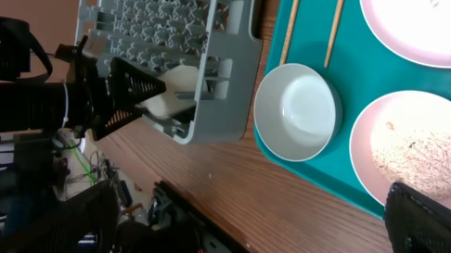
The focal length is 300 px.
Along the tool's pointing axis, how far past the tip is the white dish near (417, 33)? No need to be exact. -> 24 cm.
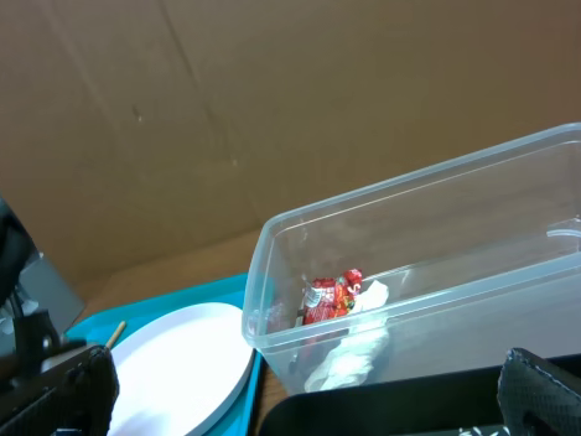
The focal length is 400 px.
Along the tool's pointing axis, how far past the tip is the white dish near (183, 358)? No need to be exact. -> 25 cm.
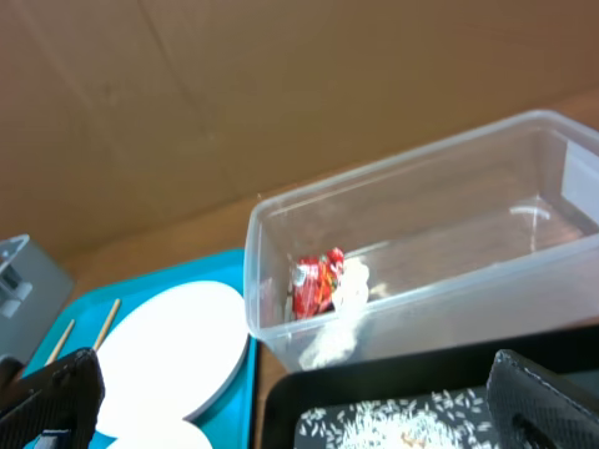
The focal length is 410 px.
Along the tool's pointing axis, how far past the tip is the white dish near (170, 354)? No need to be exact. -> 27 cm.
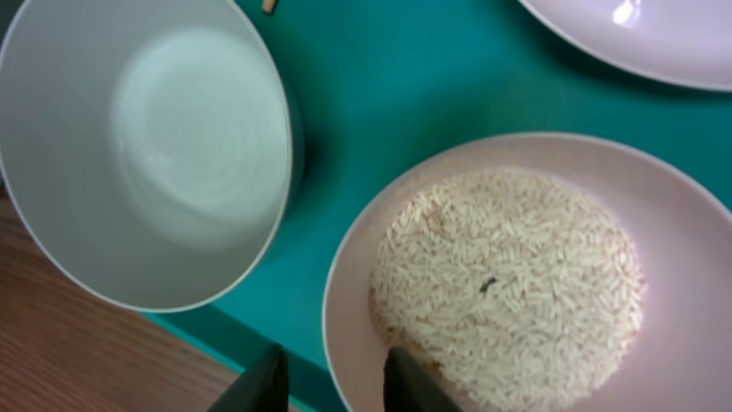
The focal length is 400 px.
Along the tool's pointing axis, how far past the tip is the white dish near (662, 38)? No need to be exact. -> 6 cm.
